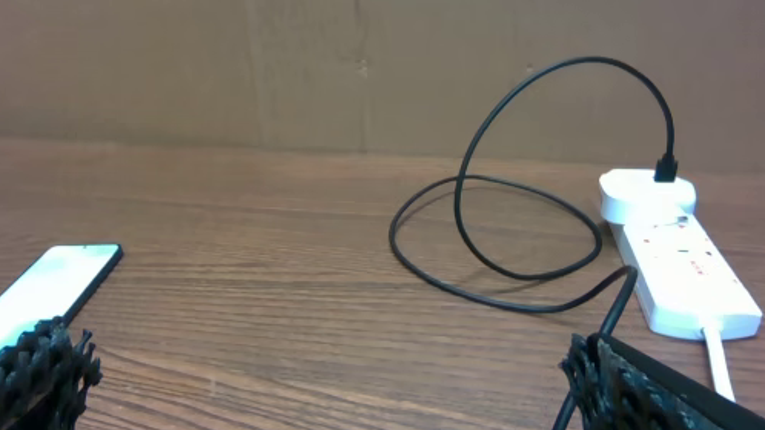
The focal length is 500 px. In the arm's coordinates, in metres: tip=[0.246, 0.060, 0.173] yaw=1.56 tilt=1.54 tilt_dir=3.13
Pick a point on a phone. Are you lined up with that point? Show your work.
Phone: at (57, 283)
Where the gripper would land if lowered vertically: below the image
Gap right in the image: about -0.256 m
Gap up in the image: about 0.268 m
Image right, in the arm's axes = (cos(yaw), sin(yaw)) = (cos(1.56), sin(1.56)) = (0.011, 1.000)
Image up, in the arm's axes = (-sin(yaw), cos(yaw)) = (-1.000, 0.011)
Move = gap right * image right + gap up * image up = -0.256 * (0.011, 1.000) + 0.268 * (-1.000, 0.011) = (-0.271, -0.253) m
New position = tip + move = (0.246, 0.060) + (-0.271, -0.253) = (-0.025, -0.193) m
Distance to move = sqrt((-0.271)^2 + (-0.253)^2) = 0.371 m
Lined up (within 0.02 m)? 0.371 >= 0.02, so no
